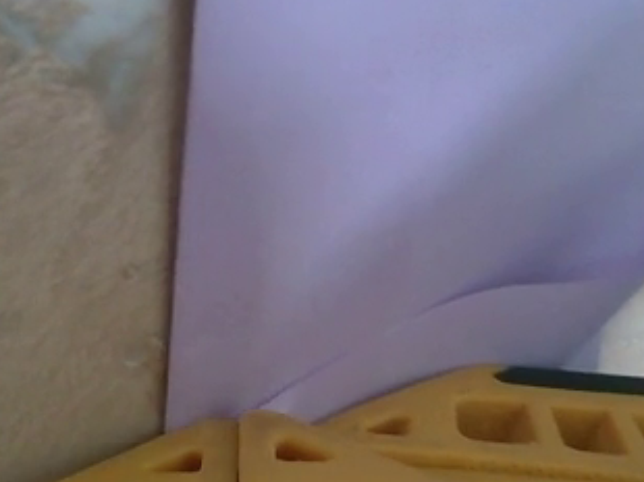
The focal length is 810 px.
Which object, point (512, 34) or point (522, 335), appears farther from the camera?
point (522, 335)

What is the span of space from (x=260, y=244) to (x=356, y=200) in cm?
1.4

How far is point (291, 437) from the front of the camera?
8.6 cm

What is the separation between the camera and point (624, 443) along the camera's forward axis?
0.112m

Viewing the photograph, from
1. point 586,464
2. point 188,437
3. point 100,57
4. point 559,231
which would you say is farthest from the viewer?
point 559,231

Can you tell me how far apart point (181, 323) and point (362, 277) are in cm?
2.7

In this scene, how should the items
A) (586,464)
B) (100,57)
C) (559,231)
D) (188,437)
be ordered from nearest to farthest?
(100,57) < (188,437) < (586,464) < (559,231)

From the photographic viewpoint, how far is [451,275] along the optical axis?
11.6 cm

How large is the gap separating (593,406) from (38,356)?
8.1 cm

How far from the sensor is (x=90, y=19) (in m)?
0.056

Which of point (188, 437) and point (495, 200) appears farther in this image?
point (495, 200)

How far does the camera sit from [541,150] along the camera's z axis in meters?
0.116

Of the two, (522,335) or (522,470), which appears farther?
(522,335)

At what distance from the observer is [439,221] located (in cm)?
10.6

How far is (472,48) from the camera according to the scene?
92 millimetres

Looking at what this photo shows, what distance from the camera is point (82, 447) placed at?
8.0 centimetres

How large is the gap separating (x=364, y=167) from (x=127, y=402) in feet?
0.115

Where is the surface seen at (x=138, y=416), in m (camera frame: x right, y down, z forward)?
(-0.019, 0.018, 0.084)

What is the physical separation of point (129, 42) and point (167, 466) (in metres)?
0.043

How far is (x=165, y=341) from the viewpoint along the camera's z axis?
81mm

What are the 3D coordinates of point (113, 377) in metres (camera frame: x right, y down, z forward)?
(-0.020, 0.013, 0.078)

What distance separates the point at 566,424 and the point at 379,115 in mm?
58

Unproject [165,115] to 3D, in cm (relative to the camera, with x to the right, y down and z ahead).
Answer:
(-1.3, -1.0, 6.5)
